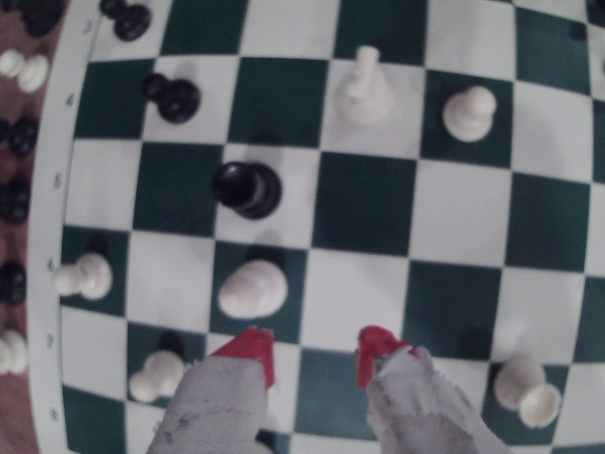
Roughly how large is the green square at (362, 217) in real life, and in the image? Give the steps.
Physical span ~ 3.6 cm
Edge pixels: (359, 251), (368, 156)
Apparent span = sqrt((368 - 359)**2 + (251 - 156)**2) = 95 px
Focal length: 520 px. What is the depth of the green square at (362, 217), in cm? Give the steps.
Distance from the camera = focal length * physical span / apparent span = 520 * 3.6 / 95 = 19.7 cm
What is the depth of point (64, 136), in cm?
21.3
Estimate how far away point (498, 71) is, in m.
0.188
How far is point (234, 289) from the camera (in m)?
0.171
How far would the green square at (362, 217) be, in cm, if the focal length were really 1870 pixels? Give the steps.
Distance from the camera = focal length * physical span / apparent span = 1870 * 3.6 / 95 = 70.9 cm
